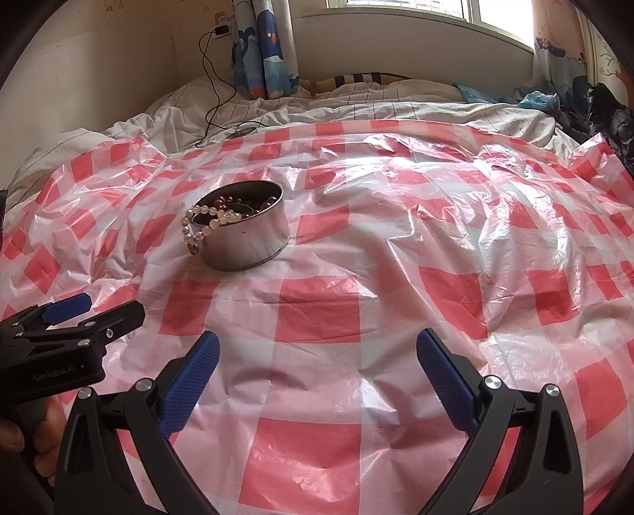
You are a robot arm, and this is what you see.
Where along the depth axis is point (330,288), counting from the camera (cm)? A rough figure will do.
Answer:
The range from the camera to point (330,288) is 18 cm.
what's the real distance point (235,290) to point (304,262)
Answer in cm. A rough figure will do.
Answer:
The segment joining point (235,290) and point (304,262) has a length of 6 cm.
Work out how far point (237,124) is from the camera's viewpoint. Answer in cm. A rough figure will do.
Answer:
Point (237,124) has a depth from the camera of 62 cm.
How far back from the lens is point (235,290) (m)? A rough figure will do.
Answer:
The estimated depth of point (235,290) from the camera is 0.19 m.
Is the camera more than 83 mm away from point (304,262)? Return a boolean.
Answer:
True
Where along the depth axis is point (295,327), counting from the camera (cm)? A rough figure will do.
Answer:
The range from the camera to point (295,327) is 16 cm.
